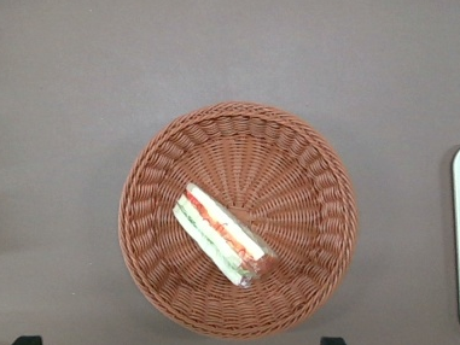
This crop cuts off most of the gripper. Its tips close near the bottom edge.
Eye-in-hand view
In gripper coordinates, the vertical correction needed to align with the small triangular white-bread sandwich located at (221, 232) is 5.3 cm down.
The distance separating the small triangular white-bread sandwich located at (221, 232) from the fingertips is 37.5 cm.
